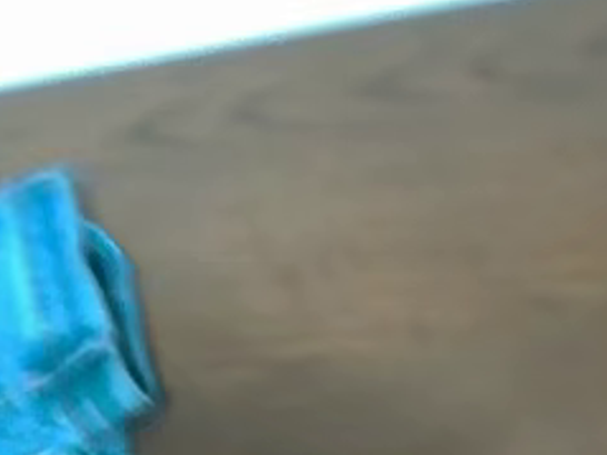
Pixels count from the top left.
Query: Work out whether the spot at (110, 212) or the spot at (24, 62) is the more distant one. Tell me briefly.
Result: The spot at (24, 62), by depth.
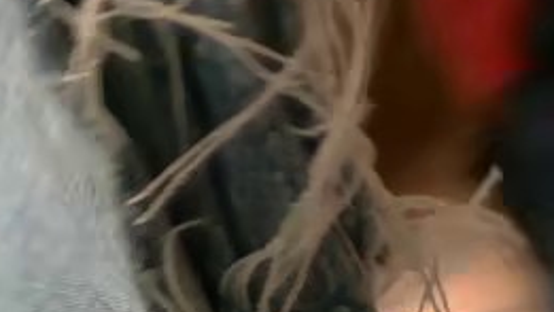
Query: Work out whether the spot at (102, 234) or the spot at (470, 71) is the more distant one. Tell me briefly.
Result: The spot at (102, 234), by depth.
